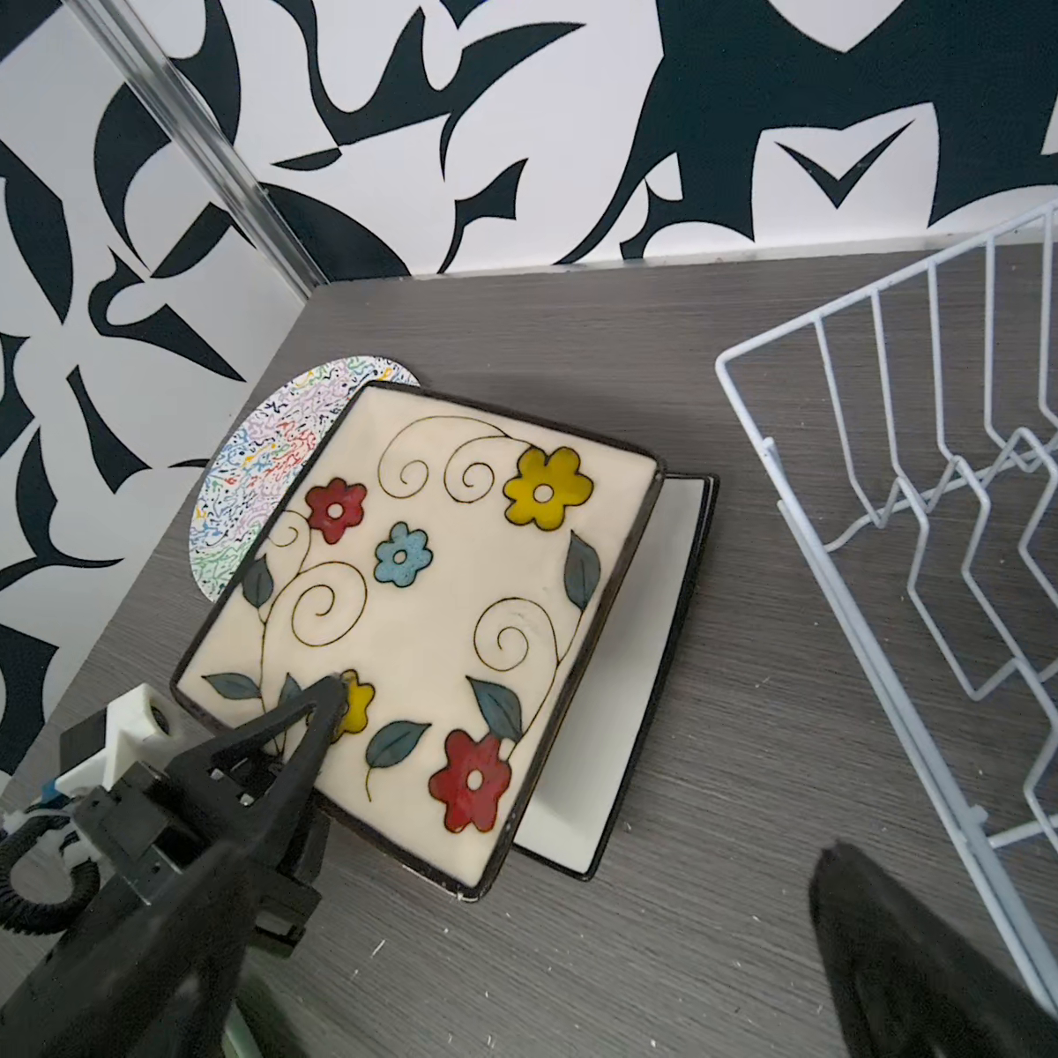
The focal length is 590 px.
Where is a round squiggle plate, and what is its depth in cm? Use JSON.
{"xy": [264, 453], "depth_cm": 57.4}
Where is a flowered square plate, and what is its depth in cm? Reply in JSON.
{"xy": [428, 575], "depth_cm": 31.8}
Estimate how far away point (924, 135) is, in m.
0.394
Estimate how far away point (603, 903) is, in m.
0.297
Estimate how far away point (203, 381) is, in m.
0.668
